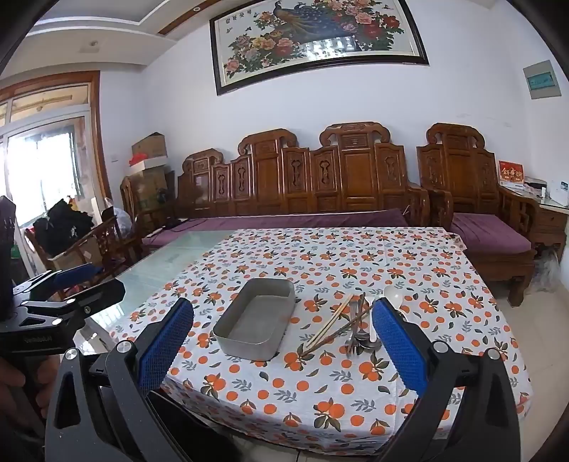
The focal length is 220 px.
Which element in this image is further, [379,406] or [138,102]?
[138,102]

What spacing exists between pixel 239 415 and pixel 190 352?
17.6 cm

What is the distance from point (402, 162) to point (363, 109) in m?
0.483

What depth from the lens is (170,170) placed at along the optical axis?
214.6cm

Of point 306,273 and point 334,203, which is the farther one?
point 334,203

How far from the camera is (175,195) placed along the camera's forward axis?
2.154 metres

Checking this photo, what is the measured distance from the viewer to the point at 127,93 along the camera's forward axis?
1.686 meters

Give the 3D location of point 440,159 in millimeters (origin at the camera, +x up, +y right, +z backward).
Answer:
(572, 1118, -1183)

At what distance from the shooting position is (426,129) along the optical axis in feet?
3.927

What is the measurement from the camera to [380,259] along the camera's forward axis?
25.21 inches

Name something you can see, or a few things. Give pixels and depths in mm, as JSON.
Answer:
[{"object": "wooden chair", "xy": [106, 241], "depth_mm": 1071}, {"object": "empty grey metal tray", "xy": [254, 319], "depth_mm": 477}, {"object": "orange-print cloth", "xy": [320, 384], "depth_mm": 302}, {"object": "fork", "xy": [350, 341], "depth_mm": 378}]

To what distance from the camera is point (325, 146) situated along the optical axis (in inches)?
59.12

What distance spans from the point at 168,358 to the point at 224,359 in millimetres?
347

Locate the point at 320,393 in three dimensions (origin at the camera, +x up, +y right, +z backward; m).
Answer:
(-0.245, 0.059, -0.284)

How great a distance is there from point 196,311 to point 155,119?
8.287 feet

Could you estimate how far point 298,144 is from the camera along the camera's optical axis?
160.8 cm

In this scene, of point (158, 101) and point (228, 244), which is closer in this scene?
point (228, 244)

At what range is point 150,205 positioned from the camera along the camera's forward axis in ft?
6.123
